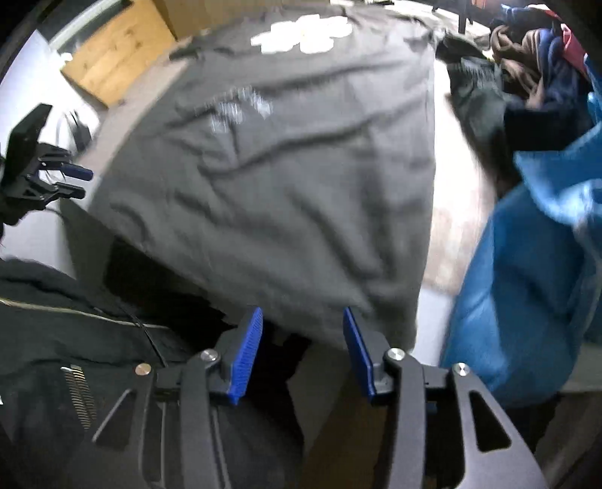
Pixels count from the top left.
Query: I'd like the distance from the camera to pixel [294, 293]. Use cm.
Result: 19 centimeters
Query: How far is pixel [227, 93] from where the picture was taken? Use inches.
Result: 10 inches
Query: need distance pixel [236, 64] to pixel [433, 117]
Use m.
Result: 0.32 meters
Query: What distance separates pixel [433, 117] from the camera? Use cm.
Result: 21 centimeters
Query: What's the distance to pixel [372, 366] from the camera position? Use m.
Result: 0.07 meters
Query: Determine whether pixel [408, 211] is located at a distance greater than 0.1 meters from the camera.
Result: yes
